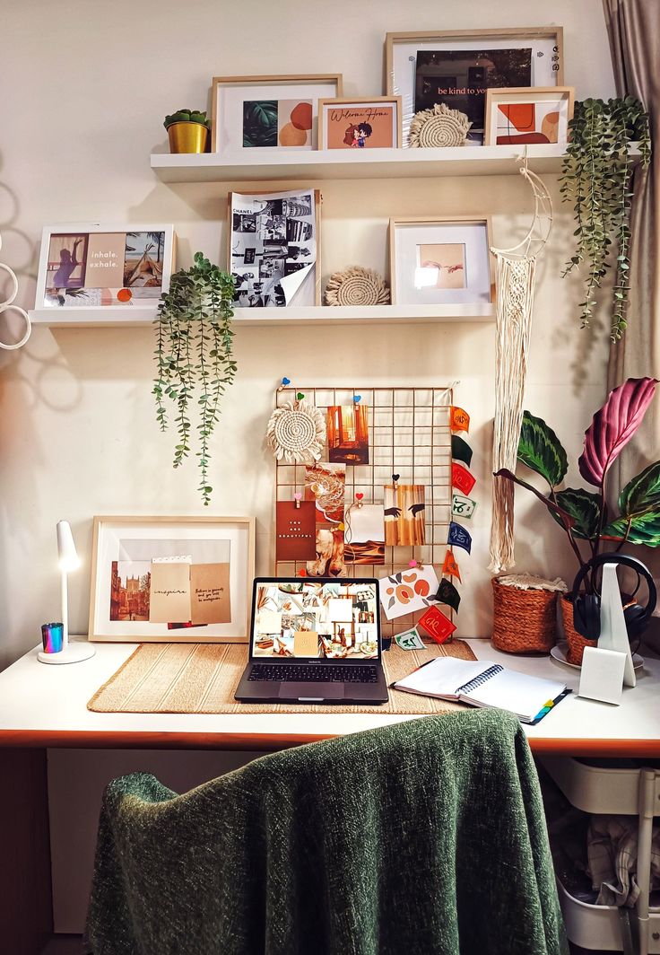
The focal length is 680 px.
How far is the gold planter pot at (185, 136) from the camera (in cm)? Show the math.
Endpoints: (168, 138), (207, 138)
True span: about 10.1 cm
Apparent span = 207 - 168 = 39 px
Depth = focal length * true span / apparent span = 680 * 10.1 / 39 = 176.1 cm
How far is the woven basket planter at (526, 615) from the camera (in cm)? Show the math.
Endpoints: (525, 575), (525, 655)
True span: about 20.5 cm
Apparent span = 655 - 575 = 80 px
Depth = focal length * true span / apparent span = 680 * 20.5 / 80 = 174.2 cm
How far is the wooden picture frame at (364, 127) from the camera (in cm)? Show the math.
Endpoints: (317, 124), (401, 122)
True span: about 21.4 cm
Apparent span = sqrt((401 - 317)^2 + (124 - 122)^2) = 84 px
Depth = focal length * true span / apparent span = 680 * 21.4 / 84 = 173.2 cm
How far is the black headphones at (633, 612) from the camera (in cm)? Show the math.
Endpoints: (630, 556), (630, 642)
True span: about 19.7 cm
Apparent span = 642 - 556 = 86 px
Depth = focal length * true span / apparent span = 680 * 19.7 / 86 = 155.8 cm
